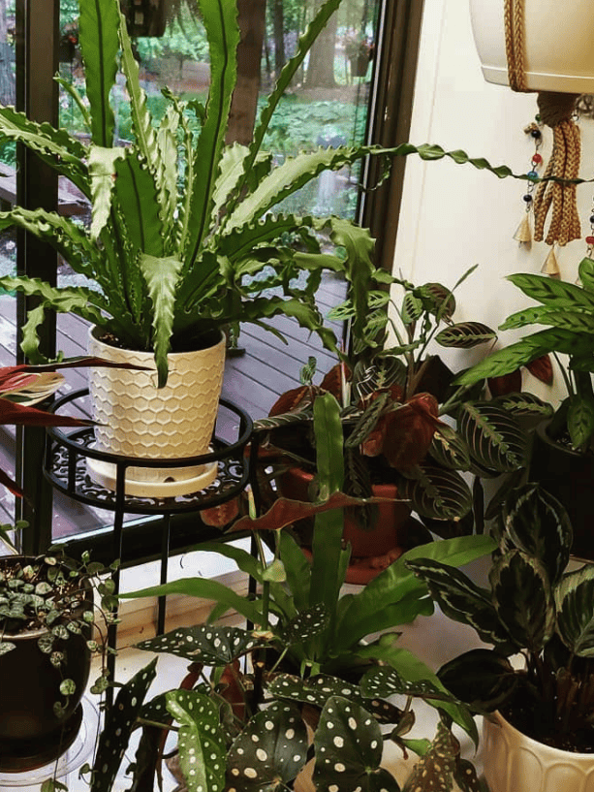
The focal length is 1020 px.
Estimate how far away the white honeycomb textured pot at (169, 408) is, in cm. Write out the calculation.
Endpoints: (93, 326), (209, 484)
Physical span ≈ 28.0 cm
Span in pixels = √((209 − 93)² + (484 − 326)²) = 196 px
Depth = focal length × physical span ÷ span in pixels = 1020 × 28.0 ÷ 196 = 145.7 cm
